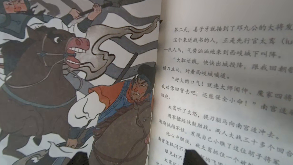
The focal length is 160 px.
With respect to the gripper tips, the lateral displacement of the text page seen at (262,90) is 9.4 centimetres to the right.
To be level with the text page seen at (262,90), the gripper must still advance 4.1 centimetres.
